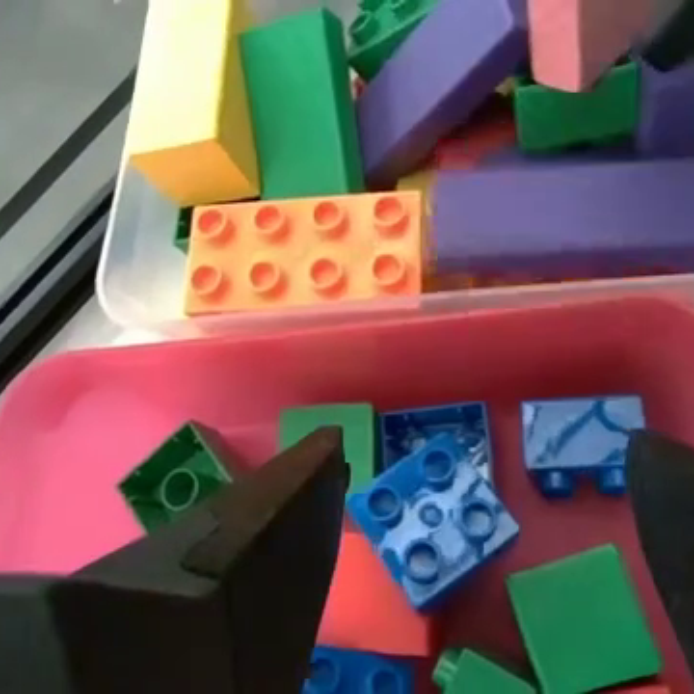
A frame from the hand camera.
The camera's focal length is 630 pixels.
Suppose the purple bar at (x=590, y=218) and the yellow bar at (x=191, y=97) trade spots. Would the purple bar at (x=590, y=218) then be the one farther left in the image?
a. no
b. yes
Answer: b.
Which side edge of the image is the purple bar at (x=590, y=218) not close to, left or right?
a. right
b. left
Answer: b.
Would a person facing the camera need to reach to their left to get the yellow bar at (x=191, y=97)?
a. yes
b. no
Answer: b.
